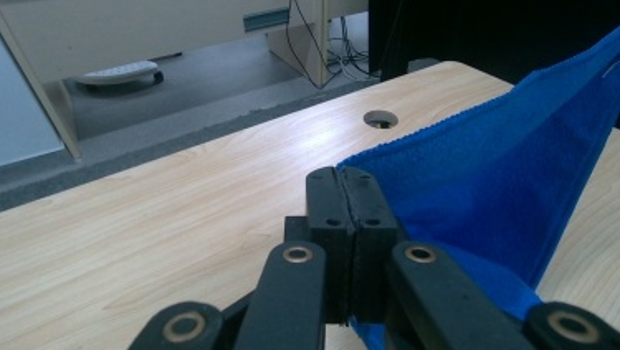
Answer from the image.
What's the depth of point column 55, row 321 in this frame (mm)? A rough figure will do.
Depth: 288mm.
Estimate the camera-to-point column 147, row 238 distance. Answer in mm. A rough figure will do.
354mm.
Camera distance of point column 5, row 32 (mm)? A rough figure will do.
1060mm, roughly.
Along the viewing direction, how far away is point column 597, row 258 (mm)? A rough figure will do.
336mm, roughly.
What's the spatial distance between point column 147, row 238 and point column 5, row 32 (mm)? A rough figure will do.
Best guess: 1152mm.
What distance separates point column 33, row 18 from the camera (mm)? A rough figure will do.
That's 1097mm.
